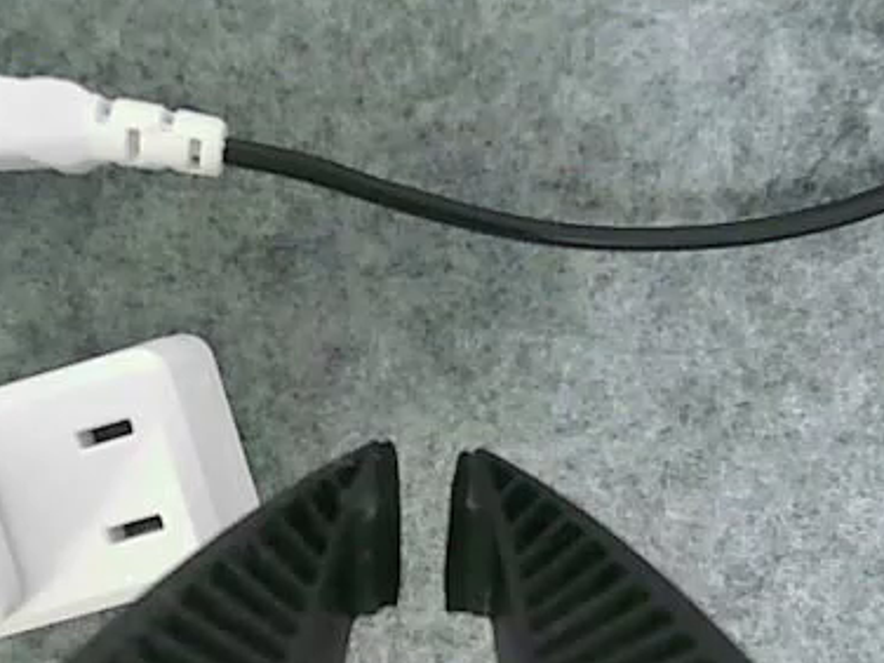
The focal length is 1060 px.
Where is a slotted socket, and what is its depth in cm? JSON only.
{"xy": [67, 464], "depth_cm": 12.8}
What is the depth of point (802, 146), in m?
0.151
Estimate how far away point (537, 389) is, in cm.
15.1
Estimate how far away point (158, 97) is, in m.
0.147
